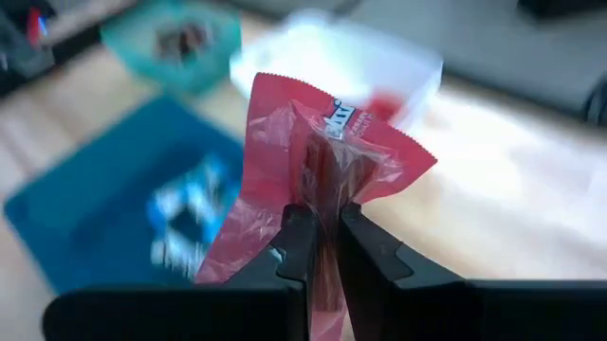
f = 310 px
pixel (67, 89) distance from lens - 520 millimeters
pixel (101, 20) distance from lens - 625 millimeters
pixel (186, 73) distance from lens - 387 millimeters
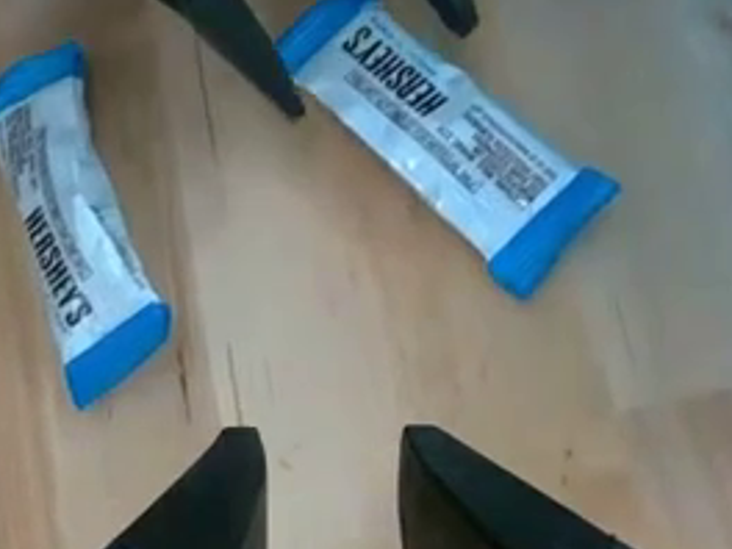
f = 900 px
pixel (259, 278) distance from lens - 226 millimeters
pixel (18, 500) distance from lens - 213 millimeters
pixel (284, 309) distance from lens - 223 millimeters
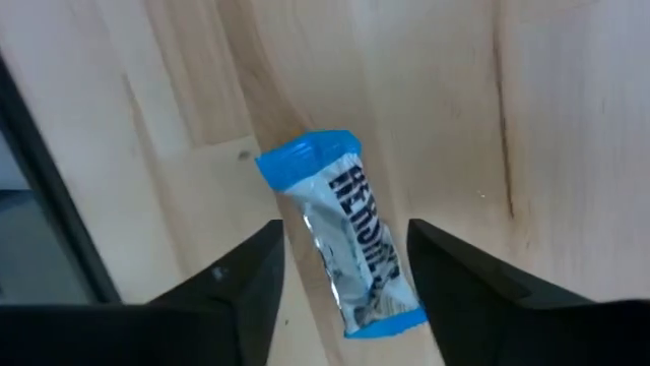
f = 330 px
pixel (351, 124) distance from lens - 119 millimeters
pixel (427, 260) distance from lens - 91 millimeters
pixel (277, 55) distance from lens - 117 millimeters
